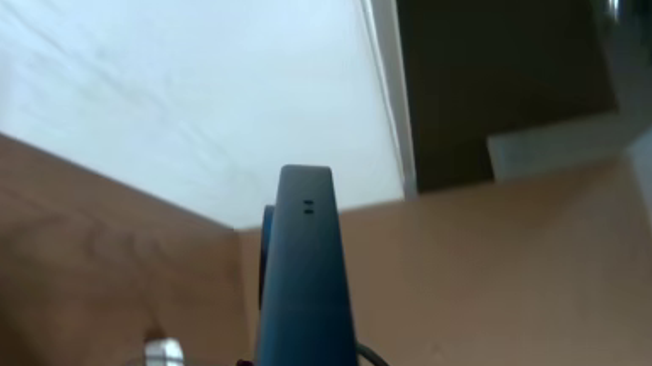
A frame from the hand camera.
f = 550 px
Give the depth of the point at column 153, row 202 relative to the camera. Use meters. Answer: 0.792 m.
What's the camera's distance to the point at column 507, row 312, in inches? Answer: 39.3 in.
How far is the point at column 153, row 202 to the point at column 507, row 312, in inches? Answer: 25.4 in.
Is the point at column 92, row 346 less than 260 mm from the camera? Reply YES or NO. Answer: NO.
